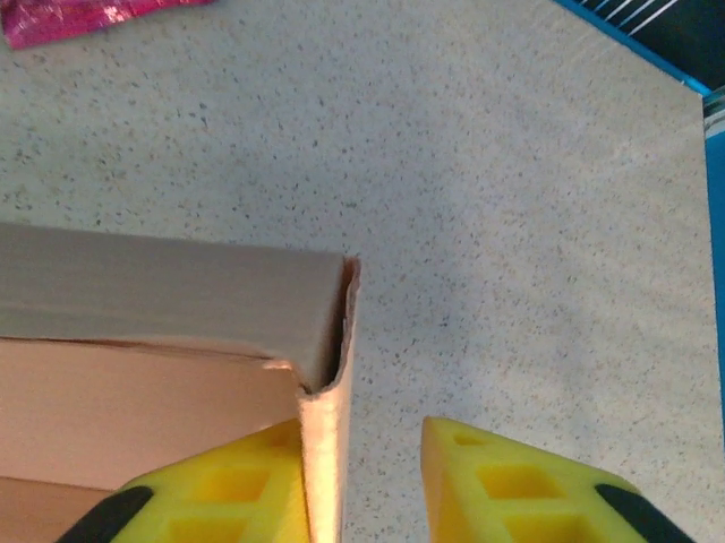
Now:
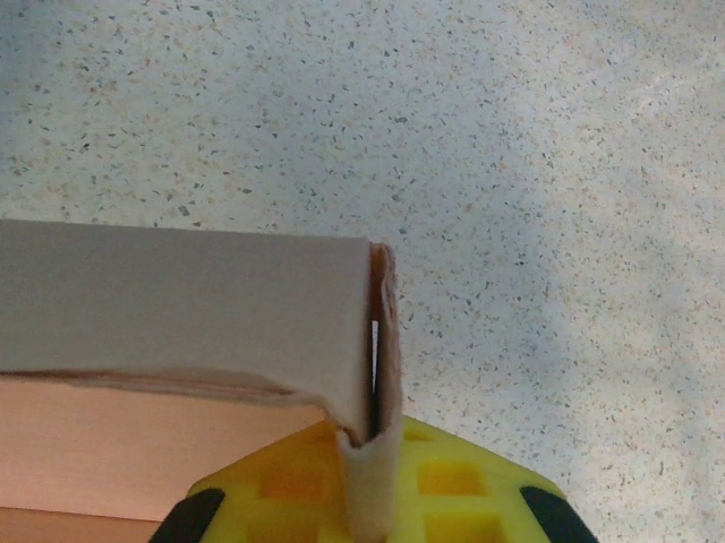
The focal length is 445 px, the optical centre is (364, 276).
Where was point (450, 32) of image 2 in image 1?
[399, 133]
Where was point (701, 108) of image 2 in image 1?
[614, 197]
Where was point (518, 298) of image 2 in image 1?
[439, 353]
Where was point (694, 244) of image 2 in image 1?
[600, 313]
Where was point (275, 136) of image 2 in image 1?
[247, 216]
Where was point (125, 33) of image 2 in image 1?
[135, 134]
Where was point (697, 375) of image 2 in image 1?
[594, 424]
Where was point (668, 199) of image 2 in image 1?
[580, 274]
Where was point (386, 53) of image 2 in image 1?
[344, 150]
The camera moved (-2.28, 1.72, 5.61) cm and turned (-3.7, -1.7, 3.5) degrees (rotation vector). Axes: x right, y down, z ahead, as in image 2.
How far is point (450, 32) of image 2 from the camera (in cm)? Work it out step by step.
Match in image 1: (399, 133)
Lens distortion: small
Without the rotation = (399, 133) rotated by (3.7, 1.7, -3.5) degrees = (403, 98)
Shift in y = 98 - 32 = 66 px
Pixels from centre = 98 - 276 = -178 px
Depth = (focal length × move down - pixels from centre × move ahead) / shift = (445 × 1.72 - (-178) × 5.61) / 66 = (765.4 - (-998.58)) / 66 = 1763.98 / 66 = 26.7 cm
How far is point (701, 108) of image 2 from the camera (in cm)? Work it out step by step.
Match in image 1: (614, 197)
Lens distortion: small
Without the rotation = (614, 197) rotated by (3.7, 1.7, -3.5) degrees = (629, 149)
Shift in x = 629 - 701 = -72 px
Pixels from centre = 629 - 364 = 265 px
Depth = (focal length × move right - pixels from centre × move ahead) / shift = (445 × (-2.28) - 265 × 5.61) / (-72) = (-1014.6 - 1486.65) / (-72) = -2501.25 / (-72) = 34.7 cm
